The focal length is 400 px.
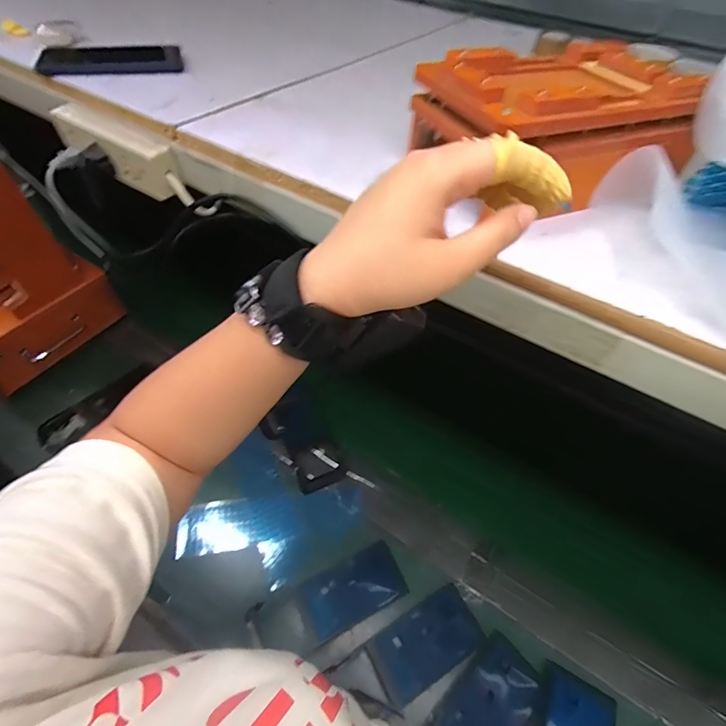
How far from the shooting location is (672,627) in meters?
0.522

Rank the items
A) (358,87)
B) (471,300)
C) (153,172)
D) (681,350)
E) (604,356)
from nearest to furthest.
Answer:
(681,350), (604,356), (471,300), (153,172), (358,87)

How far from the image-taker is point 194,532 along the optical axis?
1.950 feet

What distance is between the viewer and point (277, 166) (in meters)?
0.374

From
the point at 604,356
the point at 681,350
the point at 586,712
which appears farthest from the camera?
the point at 586,712

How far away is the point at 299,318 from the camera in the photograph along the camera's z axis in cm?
20.2

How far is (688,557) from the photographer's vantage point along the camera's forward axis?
0.522 metres

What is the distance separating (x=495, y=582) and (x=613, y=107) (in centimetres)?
58.3

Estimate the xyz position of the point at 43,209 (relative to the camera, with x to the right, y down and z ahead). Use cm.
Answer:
(-58.0, -28.0, 72.0)

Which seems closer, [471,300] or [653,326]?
[653,326]

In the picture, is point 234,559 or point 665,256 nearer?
point 665,256

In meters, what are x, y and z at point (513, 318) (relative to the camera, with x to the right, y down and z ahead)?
(0.124, -0.037, 0.326)

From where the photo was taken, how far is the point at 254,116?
17.05 inches

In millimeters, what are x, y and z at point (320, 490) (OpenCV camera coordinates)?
(-70, 207, 645)

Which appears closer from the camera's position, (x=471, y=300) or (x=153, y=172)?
(x=471, y=300)

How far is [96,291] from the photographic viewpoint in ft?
2.403

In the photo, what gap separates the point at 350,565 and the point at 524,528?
0.273 meters

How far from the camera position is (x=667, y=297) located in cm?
27.9

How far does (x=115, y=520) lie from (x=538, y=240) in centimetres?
34.9

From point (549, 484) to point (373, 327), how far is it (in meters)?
0.371

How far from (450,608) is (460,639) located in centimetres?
3.7

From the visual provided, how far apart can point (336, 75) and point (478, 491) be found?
66.3 cm

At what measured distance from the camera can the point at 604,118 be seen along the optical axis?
0.303 m
